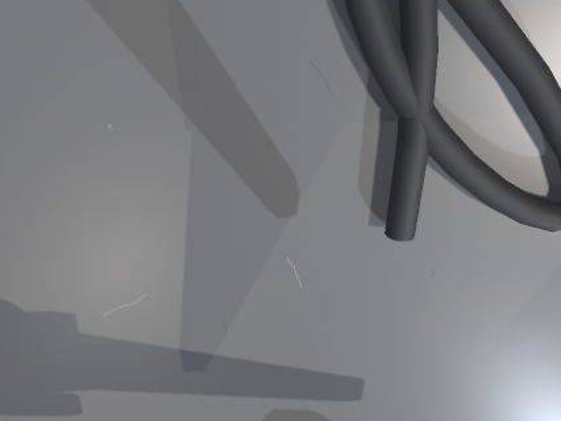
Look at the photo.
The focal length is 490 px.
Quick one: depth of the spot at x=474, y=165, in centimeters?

9.6 centimeters

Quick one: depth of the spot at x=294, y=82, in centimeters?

9.6 centimeters

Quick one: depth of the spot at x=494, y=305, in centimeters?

11.8 centimeters

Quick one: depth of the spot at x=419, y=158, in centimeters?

9.5 centimeters

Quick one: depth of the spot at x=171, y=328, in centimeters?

12.0 centimeters

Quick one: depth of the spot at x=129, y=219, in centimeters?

10.7 centimeters

